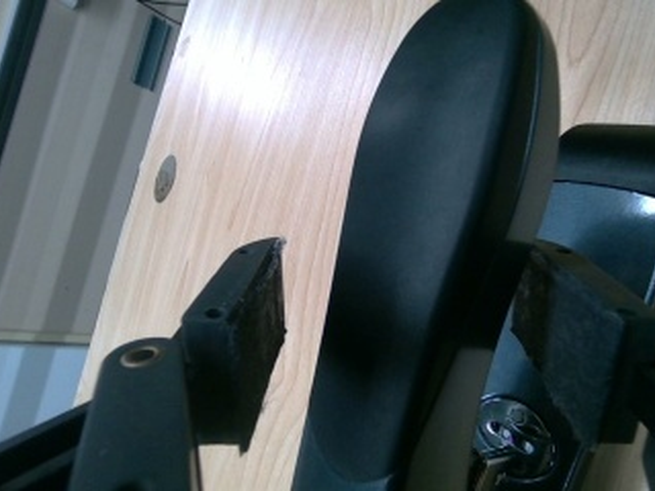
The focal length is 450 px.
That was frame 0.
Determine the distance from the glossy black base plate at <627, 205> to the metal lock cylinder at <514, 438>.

It's about 80 mm.

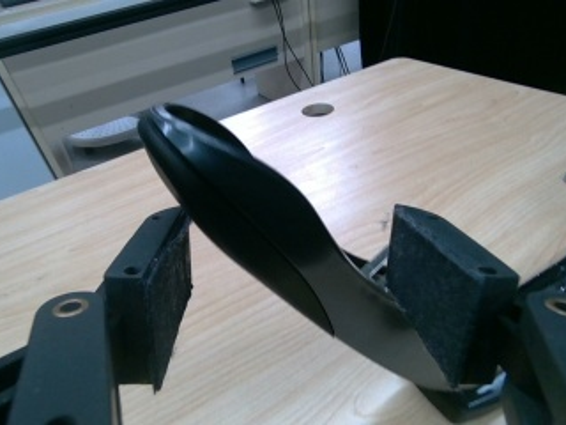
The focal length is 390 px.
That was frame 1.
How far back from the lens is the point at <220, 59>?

Roughly 1557 mm.

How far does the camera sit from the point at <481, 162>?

That's 439 mm.

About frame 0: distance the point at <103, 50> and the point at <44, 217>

Around 514 mm.

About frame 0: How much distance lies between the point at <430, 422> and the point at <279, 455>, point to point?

Roughly 199 mm.

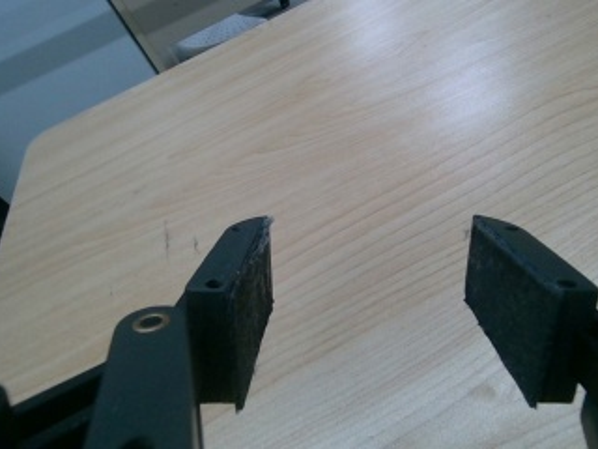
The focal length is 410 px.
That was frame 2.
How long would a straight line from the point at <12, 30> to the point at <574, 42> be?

My estimate is 1396 mm.

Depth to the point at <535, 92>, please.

Depth: 259 mm.

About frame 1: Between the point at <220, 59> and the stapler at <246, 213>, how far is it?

1610 mm

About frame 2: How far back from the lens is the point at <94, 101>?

Roughly 1348 mm.

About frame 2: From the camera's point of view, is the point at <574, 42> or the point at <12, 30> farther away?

That's the point at <12, 30>.

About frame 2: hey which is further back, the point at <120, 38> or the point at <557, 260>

Farther: the point at <120, 38>

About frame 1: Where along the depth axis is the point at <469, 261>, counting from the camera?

The depth is 79 mm.

